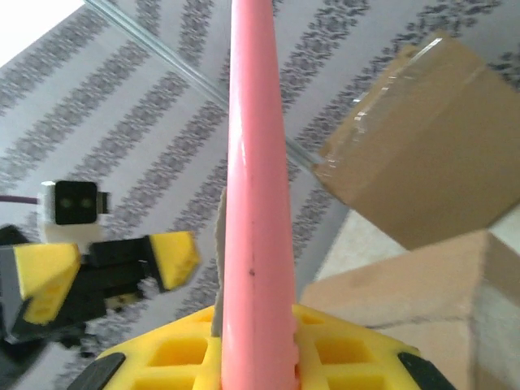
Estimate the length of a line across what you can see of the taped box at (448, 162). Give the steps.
True span ≈ 26.7 cm
Edges: (367, 92), (505, 212)
Apparent span = √((505 - 367)² + (212 - 92)²) = 183 px
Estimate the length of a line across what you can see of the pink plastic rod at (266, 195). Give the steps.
True span ≈ 1.2 cm
Edges: (227, 195), (288, 195)
Apparent span = 288 - 227 = 61 px
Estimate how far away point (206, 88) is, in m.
0.91
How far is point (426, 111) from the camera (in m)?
0.39
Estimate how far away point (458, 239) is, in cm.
23.0
